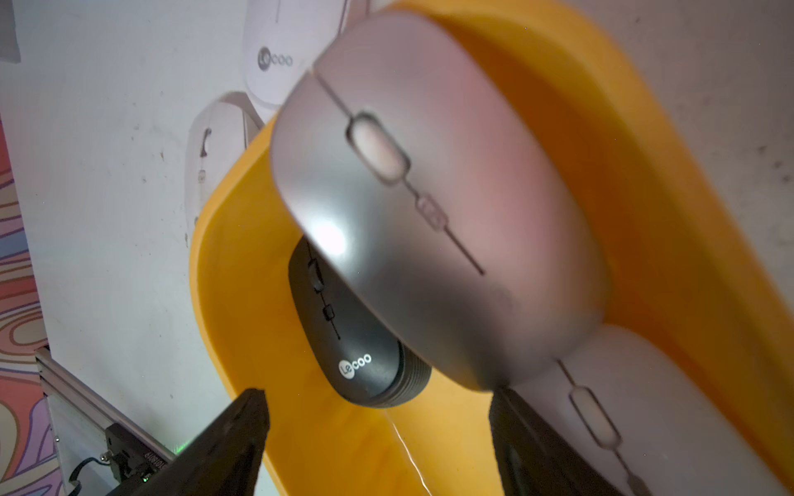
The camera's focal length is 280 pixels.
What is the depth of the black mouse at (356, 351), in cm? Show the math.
Physical size ≈ 8.8 cm
Edge pixels: (289, 283), (405, 401)
Apparent size = sqrt((405 - 289)^2 + (401 - 283)^2) = 165 px
Depth = focal length * physical size / apparent size = 280 * 8.8 / 165 = 14.9 cm
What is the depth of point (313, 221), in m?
0.078
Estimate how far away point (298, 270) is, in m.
0.156
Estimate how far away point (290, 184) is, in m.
0.079
